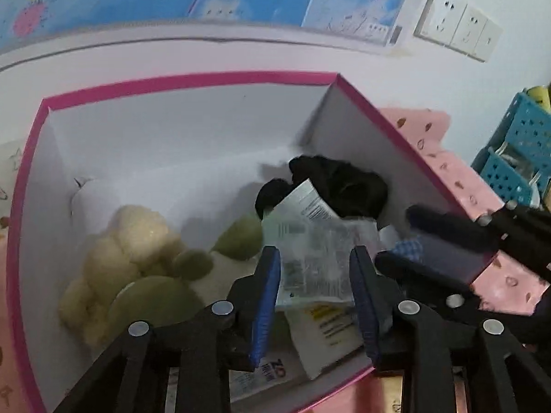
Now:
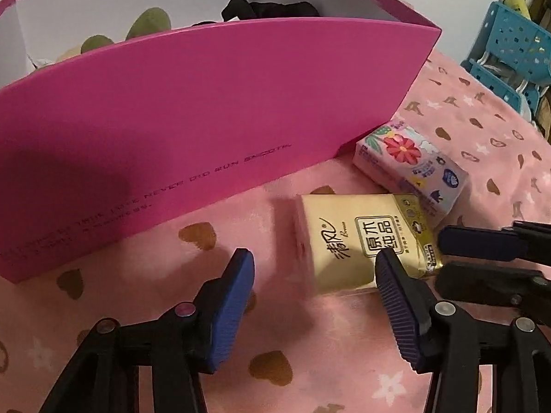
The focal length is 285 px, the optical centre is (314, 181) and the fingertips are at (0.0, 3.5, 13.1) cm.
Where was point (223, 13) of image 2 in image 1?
[291, 165]
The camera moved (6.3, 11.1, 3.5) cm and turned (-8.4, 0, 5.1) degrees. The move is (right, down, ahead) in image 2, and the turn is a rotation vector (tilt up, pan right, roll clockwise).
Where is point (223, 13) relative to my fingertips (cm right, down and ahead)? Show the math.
Same point in image 1: (291, 165)
Lens distortion: too large to triangulate
Depth by eye ≈ 22.6 cm
Right of the camera ≈ -8.7 cm
Down from the camera ≈ -16.0 cm
Offset = (right, down, depth) − fingertips = (-8.7, -16.0, 22.6) − (0.0, 3.5, 13.1) = (-8.7, -19.5, 9.5) cm
Between the fingers? no
